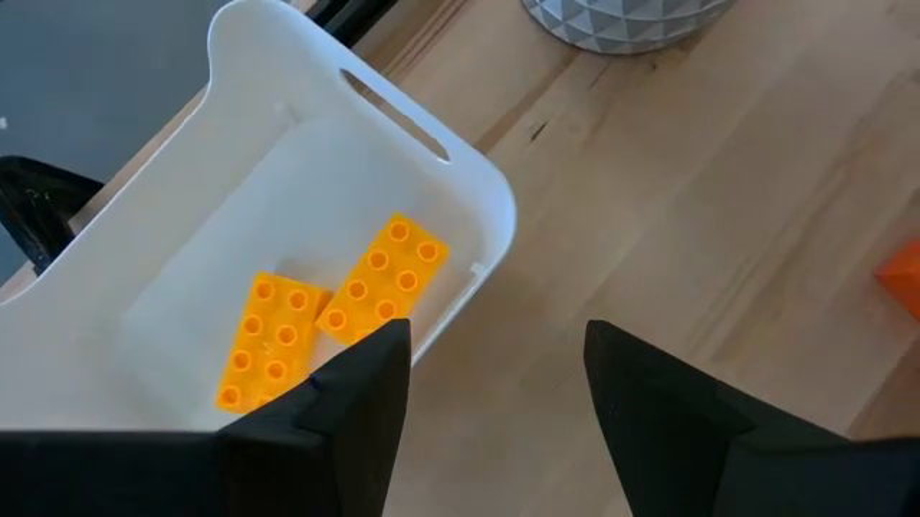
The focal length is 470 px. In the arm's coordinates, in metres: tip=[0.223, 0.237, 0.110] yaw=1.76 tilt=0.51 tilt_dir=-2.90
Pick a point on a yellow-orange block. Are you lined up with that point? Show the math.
Yellow-orange block: at (269, 359)
Spot straight below the gripper: (492, 341)
Gap right in the image ≈ -0.100 m
Gap up in the image ≈ -0.007 m
Image right, in the arm's axes = (cos(yaw), sin(yaw)) = (cos(1.76), sin(1.76)) = (-0.188, 0.982)
Image up, in the arm's axes = (-sin(yaw), cos(yaw)) = (-0.982, -0.188)
Move = gap right · image right + gap up · image up = -0.100 · (-0.188, 0.982) + (-0.007) · (-0.982, -0.188) = (0.026, -0.097) m
New position = tip + move = (0.223, 0.237) + (0.026, -0.097) = (0.249, 0.140) m
Distance to move = √(0.026² + (-0.097)²) = 0.100 m
Lined up (within 0.02 m)? 0.100 ≥ 0.02, so no
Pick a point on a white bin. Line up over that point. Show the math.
White bin: at (279, 178)
Spot straight below the gripper: (492, 341)
Gap right in the image ≈ -0.108 m
Gap up in the image ≈ 0.084 m
Image right, in the arm's axes = (cos(yaw), sin(yaw)) = (cos(1.76), sin(1.76)) = (-0.188, 0.982)
Image up, in the arm's axes = (-sin(yaw), cos(yaw)) = (-0.982, -0.188)
Move = gap right · image right + gap up · image up = -0.108 · (-0.188, 0.982) + 0.084 · (-0.982, -0.188) = (-0.062, -0.122) m
New position = tip + move = (0.223, 0.237) + (-0.062, -0.122) = (0.161, 0.115) m
Distance to move = √((-0.062)² + (-0.122)²) = 0.137 m
Lined up before the move (within 0.02 m)? 0.137 ≥ 0.02, so no
